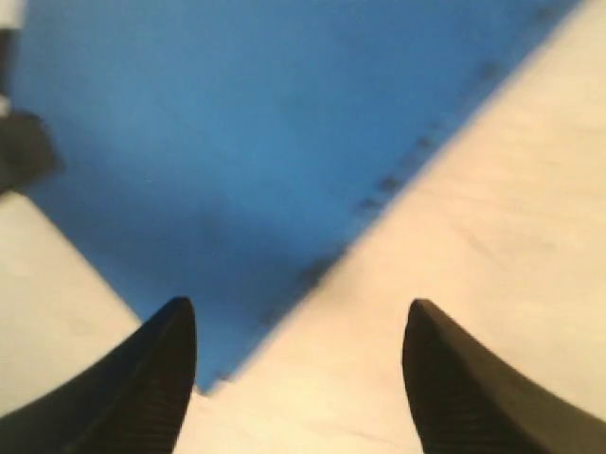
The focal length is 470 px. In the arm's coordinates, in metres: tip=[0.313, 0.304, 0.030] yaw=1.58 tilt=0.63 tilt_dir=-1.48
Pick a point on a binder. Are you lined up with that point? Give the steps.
Binder: pixel (189, 142)
Spot straight below the gripper: (356, 281)
Error right in the image ≈ -0.070 m
Error up in the image ≈ 0.032 m
Image right, in the arm's axes = (cos(yaw), sin(yaw)) = (cos(1.58), sin(1.58)) = (-0.009, 1.000)
Image up, in the arm's axes = (-sin(yaw), cos(yaw)) = (-1.000, -0.009)
Move = error right × image right + error up × image up = -0.070 × (-0.009, 1.000) + 0.032 × (-1.000, -0.009) = (-0.031, -0.070) m
Target = tip + move = (0.313, 0.304) + (-0.031, -0.070) = (0.282, 0.234) m
Length of the move = √((-0.031)² + (-0.070)²) = 0.077 m
Lined up (within 0.02 m)? 0.077 ≥ 0.02, so no
